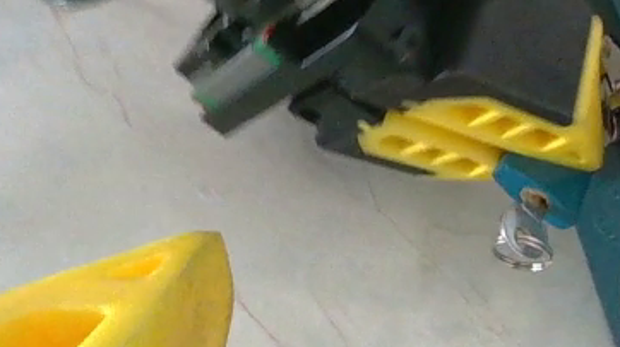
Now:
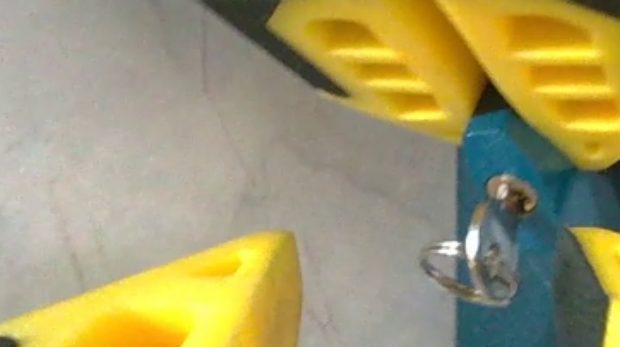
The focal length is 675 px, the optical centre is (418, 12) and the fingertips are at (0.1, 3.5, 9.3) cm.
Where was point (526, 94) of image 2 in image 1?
[501, 141]
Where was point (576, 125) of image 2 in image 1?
[548, 147]
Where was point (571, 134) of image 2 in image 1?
[551, 153]
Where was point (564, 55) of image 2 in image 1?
[485, 118]
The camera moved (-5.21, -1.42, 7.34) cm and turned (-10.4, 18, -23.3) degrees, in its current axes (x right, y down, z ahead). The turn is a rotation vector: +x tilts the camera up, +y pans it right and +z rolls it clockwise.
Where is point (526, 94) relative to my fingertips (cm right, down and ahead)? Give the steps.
Match in image 1: (501, 141)
Lens distortion: small
Corrected for the turn = (501, 141) rotated by (10.4, -18, 23.3) degrees = (259, 0)
Parallax in x = 259 - 526 = -267 px
Pixels from centre = 259 - 418 = -159 px
Depth = (focal length * move right - pixels from centre * move ahead) / parallax = (675 * (-5.21) - (-159) * 7.34) / (-267) = (-3516.75 - (-1167.06)) / (-267) = -2349.69 / (-267) = 8.8 cm
Right of the camera = (x - centre x) * depth / focal length = (526 - 418) * 8.8 / 675 = 1.4 cm
Down from the camera = (y - centre y) * depth / focal length = (94 - 12) * 8.8 / 675 = 1.1 cm
Offset = (right, down, depth) - fingertips = (1.4, 1.1, 8.8) - (0.1, 3.5, 9.3) = (1.3, -2.4, -0.5) cm
Would the fingertips close on that exact spot? no
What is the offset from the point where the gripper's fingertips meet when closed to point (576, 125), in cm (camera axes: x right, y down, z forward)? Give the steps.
Match in image 1: (548, 147)
Lens distortion: small
Corrected for the turn = (548, 147) rotated by (10.4, -18, 23.3) degrees = (300, 22)
Parallax in x = 300 - 576 = -276 px
Pixels from centre = 300 - 418 = -118 px
Depth = (focal length * move right - pixels from centre * move ahead) / parallax = (675 * (-5.21) - (-118) * 7.34) / (-276) = (-3516.75 - (-866.12)) / (-276) = -2650.63 / (-276) = 9.6 cm
Right of the camera = (x - centre x) * depth / focal length = (576 - 418) * 9.6 / 675 = 2.2 cm
Down from the camera = (y - centre y) * depth / focal length = (125 - 12) * 9.6 / 675 = 1.6 cm
Offset = (right, down, depth) - fingertips = (2.2, 1.6, 9.6) - (0.1, 3.5, 9.3) = (2.1, -1.9, 0.3) cm
Would the fingertips close on that exact spot? maybe
